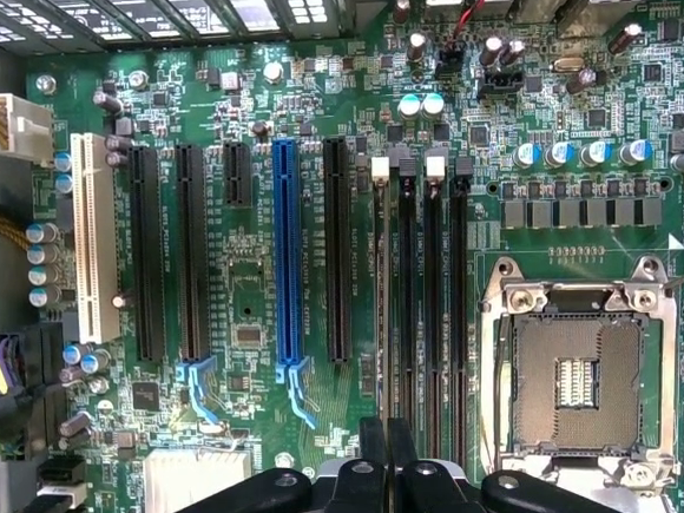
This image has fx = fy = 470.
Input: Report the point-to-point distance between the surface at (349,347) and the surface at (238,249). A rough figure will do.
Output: 6 cm
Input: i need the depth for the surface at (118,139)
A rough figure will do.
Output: 19 cm
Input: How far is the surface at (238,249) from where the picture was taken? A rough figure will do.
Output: 20 cm
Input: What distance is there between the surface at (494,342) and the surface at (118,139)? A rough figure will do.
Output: 18 cm
